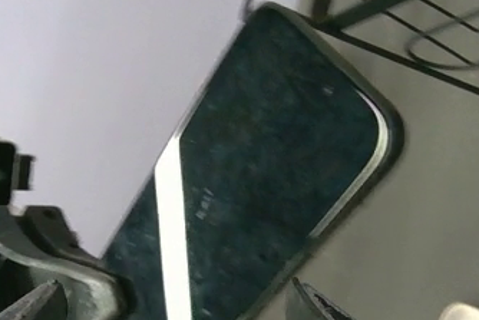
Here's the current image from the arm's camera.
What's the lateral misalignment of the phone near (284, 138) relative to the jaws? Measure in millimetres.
32 millimetres right.
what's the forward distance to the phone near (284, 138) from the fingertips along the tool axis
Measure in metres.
Around 0.045 metres to go.
